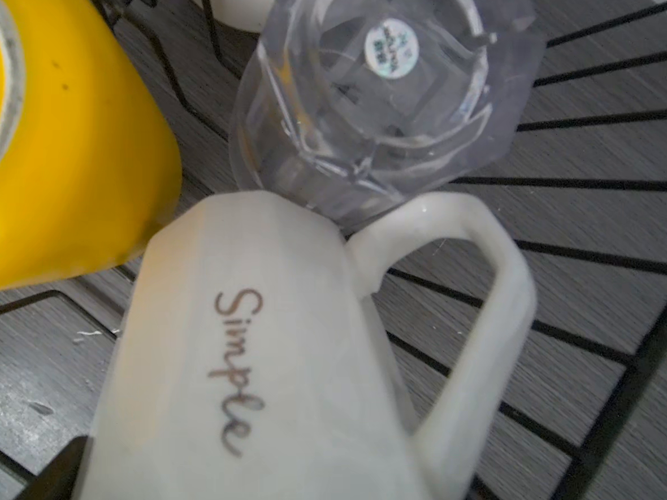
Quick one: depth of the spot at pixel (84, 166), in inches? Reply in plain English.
From the lens, the spot at pixel (84, 166) is about 3 in away.
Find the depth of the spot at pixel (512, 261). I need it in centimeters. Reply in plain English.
From the viewpoint of this photo, the spot at pixel (512, 261) is 8 cm away.
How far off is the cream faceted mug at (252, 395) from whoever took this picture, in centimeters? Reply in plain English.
From the lens, the cream faceted mug at (252, 395) is about 6 cm away.
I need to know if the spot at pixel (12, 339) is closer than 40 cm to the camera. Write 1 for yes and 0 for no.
1
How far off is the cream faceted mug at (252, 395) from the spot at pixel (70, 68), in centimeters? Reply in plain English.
distance from the spot at pixel (70, 68) to the cream faceted mug at (252, 395) is roughly 7 cm
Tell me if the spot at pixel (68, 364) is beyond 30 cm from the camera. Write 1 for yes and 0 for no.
0
